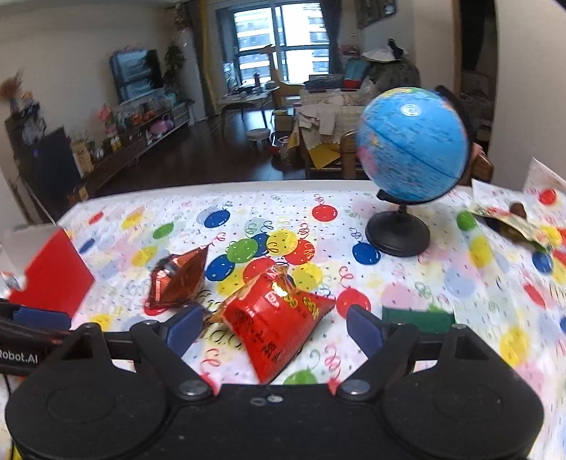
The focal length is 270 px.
distant one of point 472,113, point 203,12: point 203,12
spatial distance point 397,86 to point 472,113: 172 cm
direct distance point 452,139–point 182,59: 462 cm
sensor-to-point 452,139 distance: 23 cm
